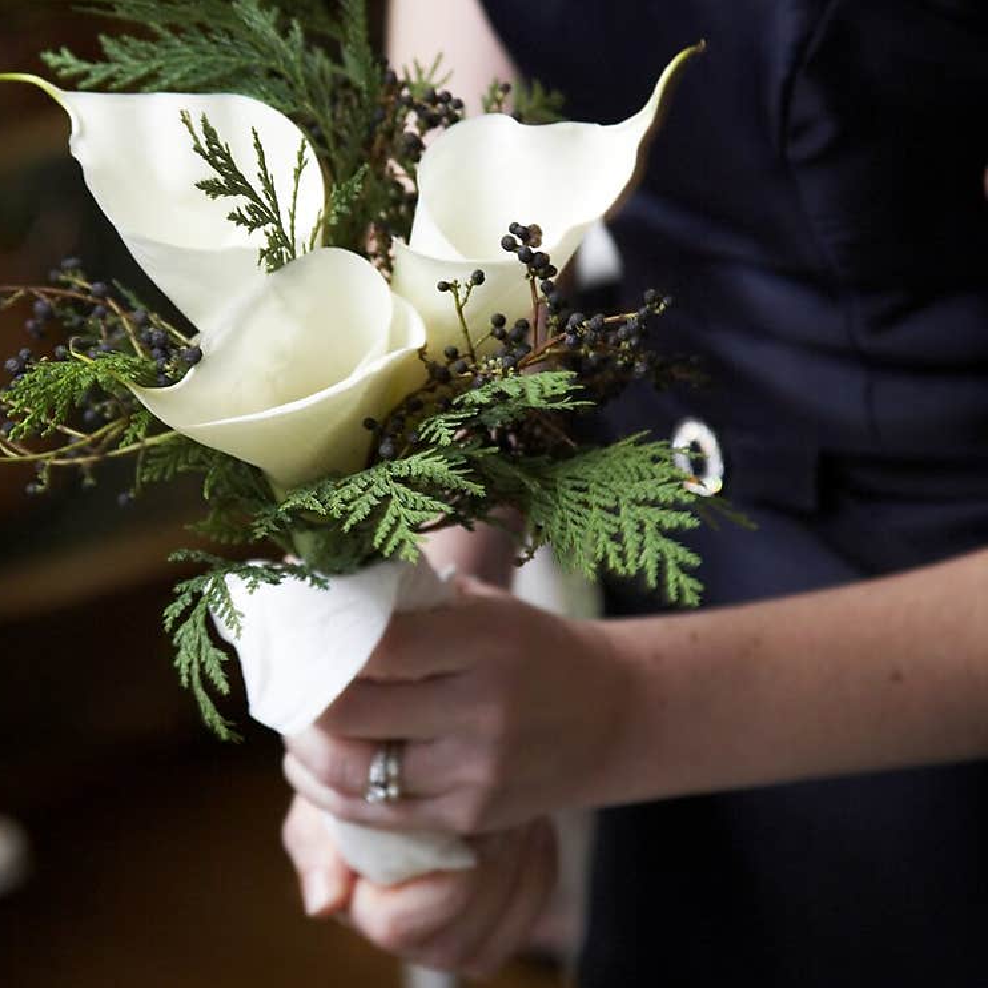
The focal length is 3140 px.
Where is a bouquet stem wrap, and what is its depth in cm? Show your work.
Position in the image: (320, 667)
Edges: (301, 582), (398, 882)
Apparent span = √((398 − 301)² + (882 − 582)²) = 315 px
Real span ≈ 10.4 cm
Depth = focal length × real span / apparent span = 3140 × 10.4 / 315 = 103.7 cm
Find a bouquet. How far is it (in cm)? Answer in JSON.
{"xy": [328, 324], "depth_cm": 97.6}
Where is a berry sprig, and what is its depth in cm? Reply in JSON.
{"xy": [59, 394], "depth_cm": 97.2}
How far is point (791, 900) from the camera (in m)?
1.271
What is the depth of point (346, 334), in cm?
98.2
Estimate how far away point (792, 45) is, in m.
1.189
